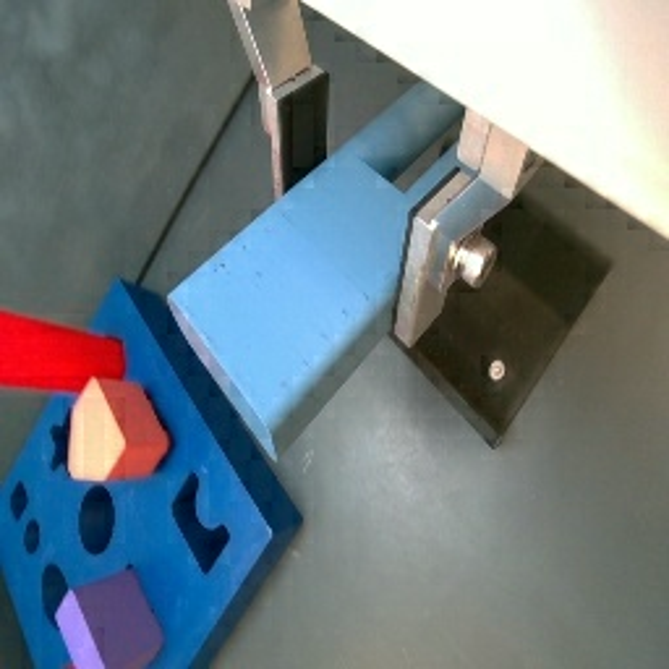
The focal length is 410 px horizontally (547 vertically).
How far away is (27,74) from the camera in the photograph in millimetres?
347

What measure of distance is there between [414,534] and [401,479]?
0.098ft

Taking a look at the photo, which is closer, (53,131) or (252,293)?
(252,293)

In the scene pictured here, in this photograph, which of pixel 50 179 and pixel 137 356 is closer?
pixel 137 356

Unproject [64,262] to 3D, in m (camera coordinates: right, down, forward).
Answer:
(-0.256, -0.054, 0.395)

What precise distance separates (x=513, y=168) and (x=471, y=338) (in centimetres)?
19.3

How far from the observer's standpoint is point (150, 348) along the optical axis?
343 millimetres

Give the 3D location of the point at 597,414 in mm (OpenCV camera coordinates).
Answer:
(173, 37, 259)

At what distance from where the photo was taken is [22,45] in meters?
0.341

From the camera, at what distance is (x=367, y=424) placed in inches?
12.42

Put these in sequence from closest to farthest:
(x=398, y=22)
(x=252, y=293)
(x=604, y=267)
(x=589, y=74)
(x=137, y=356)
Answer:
1. (x=589, y=74)
2. (x=398, y=22)
3. (x=252, y=293)
4. (x=604, y=267)
5. (x=137, y=356)

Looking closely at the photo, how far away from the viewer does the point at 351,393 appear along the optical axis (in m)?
0.323

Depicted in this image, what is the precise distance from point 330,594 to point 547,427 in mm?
181

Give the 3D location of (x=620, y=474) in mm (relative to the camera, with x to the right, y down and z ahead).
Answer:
(182, 64, 251)

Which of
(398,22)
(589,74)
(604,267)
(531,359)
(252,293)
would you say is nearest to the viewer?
(589,74)

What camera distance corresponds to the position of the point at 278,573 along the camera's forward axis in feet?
1.076

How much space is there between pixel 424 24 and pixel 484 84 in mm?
14

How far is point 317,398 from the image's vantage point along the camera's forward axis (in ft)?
0.427

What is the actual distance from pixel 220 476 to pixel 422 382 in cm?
15.7

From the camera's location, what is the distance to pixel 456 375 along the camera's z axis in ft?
0.943

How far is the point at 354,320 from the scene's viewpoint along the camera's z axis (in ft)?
0.433

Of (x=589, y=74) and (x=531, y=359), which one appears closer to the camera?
(x=589, y=74)

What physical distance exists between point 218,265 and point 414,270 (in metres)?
0.066
